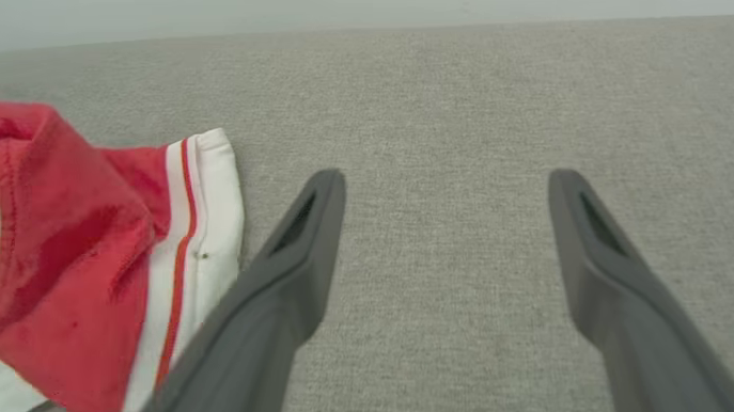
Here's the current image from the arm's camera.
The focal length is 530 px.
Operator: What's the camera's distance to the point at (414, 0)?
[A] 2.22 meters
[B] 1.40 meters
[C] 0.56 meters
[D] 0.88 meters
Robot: C
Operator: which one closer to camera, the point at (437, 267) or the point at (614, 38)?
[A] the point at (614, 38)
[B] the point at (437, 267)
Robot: B
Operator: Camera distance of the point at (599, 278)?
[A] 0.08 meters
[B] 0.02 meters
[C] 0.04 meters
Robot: A
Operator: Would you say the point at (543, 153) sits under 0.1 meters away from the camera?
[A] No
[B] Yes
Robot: A
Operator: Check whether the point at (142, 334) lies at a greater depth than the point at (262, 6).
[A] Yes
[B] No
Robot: B
